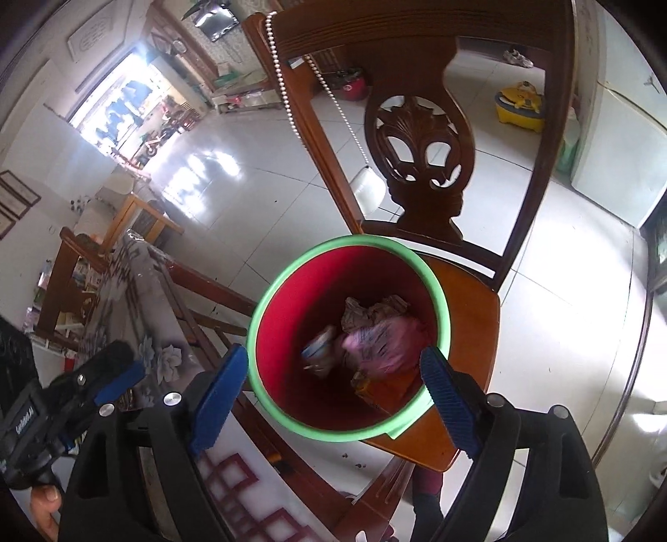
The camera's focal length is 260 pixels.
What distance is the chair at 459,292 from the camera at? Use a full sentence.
The chair at 459,292 sits 19.4 in from the camera.
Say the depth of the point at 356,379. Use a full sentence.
From where the picture was taken, the point at 356,379 is about 14.8 in away.
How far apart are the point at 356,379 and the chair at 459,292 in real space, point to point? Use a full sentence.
The vector from the point at 356,379 to the chair at 459,292 has a length of 11.3 in.
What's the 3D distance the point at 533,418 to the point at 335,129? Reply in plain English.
Straight-line distance, the point at 533,418 to the point at 335,129: 74.4 in.
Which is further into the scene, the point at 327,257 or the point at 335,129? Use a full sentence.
Ranking the point at 327,257 and the point at 335,129 by depth, the farther comes out as the point at 335,129.
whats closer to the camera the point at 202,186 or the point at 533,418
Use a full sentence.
From the camera's viewpoint, the closer of the point at 202,186 and the point at 533,418 is the point at 533,418.
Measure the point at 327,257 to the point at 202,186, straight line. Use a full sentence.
From the point at 327,257 to the point at 202,186 it is 91.1 in.
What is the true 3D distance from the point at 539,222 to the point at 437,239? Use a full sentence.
The point at 437,239 lies at a distance from the point at 539,222 of about 31.4 in.
